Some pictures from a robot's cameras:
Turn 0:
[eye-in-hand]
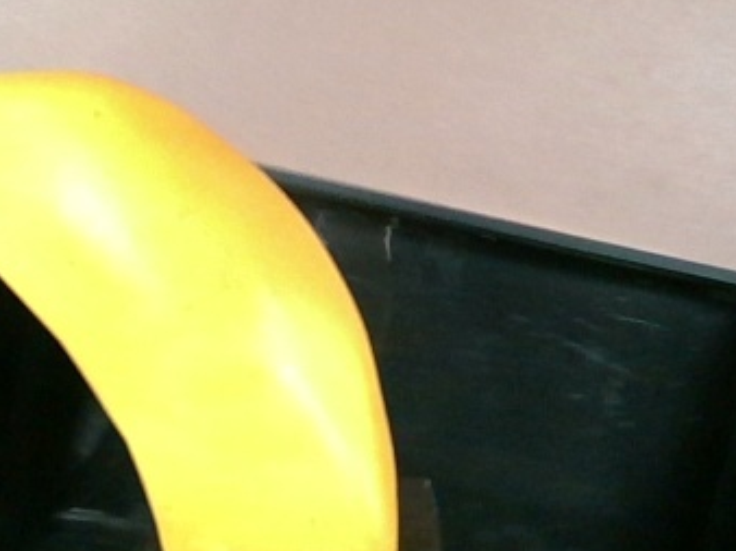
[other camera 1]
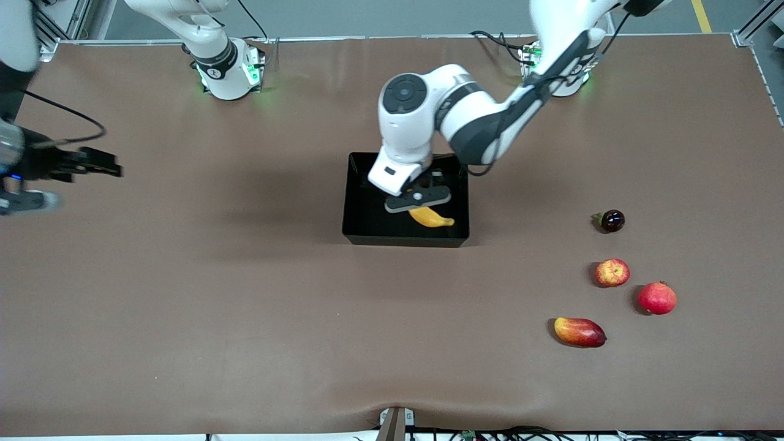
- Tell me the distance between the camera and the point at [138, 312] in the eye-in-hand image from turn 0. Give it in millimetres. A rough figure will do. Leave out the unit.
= 114
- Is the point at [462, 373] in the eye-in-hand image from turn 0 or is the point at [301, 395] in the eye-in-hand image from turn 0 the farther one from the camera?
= point at [462, 373] in the eye-in-hand image from turn 0
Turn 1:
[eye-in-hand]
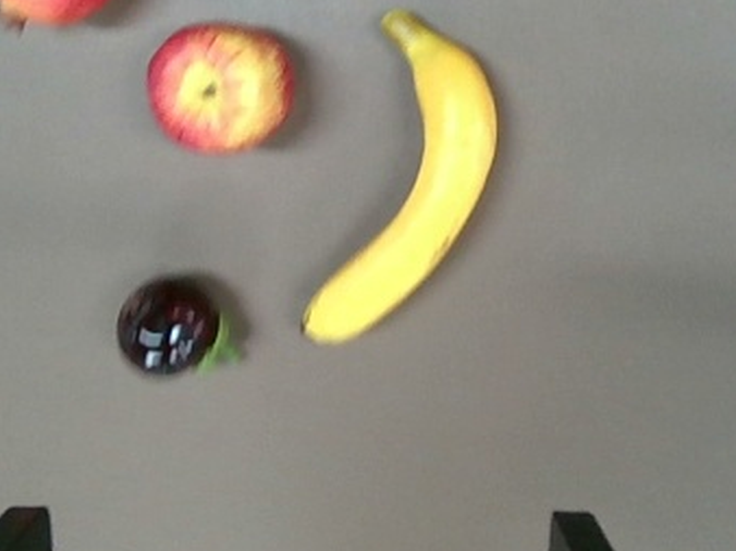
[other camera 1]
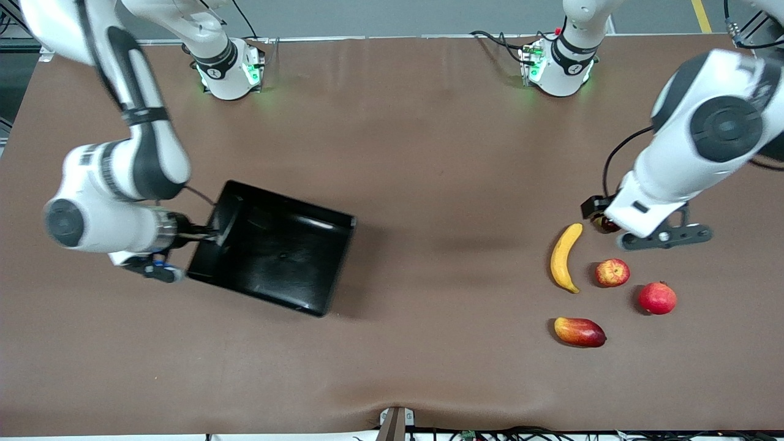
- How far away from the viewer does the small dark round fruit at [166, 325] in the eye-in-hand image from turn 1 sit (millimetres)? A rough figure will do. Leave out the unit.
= 484
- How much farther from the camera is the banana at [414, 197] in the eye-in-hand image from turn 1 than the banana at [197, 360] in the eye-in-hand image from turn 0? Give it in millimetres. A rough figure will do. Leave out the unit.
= 337
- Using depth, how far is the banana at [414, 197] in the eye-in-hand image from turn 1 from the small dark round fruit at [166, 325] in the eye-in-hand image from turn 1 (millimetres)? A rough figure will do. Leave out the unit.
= 160
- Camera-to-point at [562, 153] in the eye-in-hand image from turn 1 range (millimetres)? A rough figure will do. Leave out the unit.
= 465
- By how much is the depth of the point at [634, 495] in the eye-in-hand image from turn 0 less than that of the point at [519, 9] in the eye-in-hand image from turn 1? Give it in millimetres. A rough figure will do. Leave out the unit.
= 89
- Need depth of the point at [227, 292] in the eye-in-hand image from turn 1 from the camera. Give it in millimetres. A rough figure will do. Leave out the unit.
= 525
